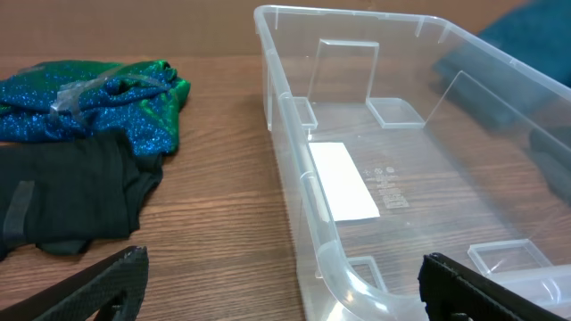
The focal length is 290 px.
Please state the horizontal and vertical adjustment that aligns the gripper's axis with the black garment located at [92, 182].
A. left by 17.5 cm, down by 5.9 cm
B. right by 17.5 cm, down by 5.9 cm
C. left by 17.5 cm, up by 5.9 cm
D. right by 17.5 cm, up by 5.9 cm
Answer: A.
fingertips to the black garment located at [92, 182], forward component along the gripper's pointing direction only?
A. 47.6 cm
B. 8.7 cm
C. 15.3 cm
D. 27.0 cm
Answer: C.
